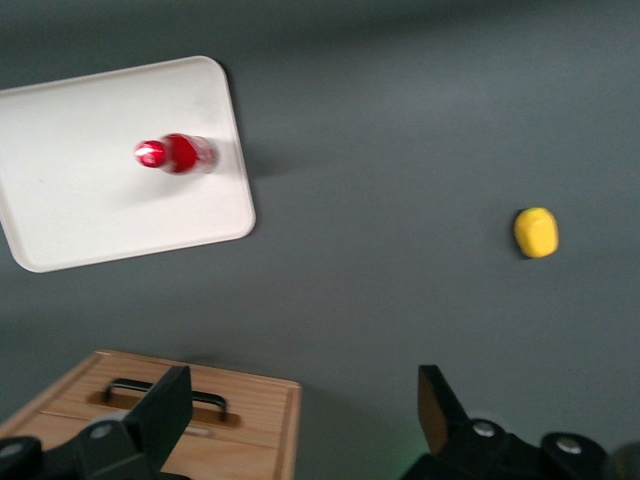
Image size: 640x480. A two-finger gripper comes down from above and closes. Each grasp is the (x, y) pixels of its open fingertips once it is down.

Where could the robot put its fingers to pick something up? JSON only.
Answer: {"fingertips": [[168, 131], [170, 177]]}

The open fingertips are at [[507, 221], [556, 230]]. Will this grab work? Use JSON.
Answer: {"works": true}

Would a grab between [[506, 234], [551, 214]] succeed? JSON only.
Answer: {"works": true}

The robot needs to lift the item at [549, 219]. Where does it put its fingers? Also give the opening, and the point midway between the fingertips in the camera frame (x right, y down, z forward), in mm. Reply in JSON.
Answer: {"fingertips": [[503, 240], [556, 216]], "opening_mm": 89, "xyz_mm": [320, -19, 598]}

